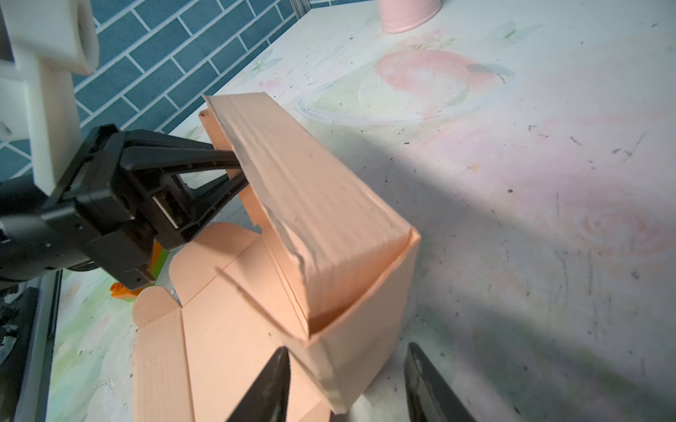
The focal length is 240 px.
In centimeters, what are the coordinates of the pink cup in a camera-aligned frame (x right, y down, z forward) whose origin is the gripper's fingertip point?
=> (9.0, -33.3, 25.5)
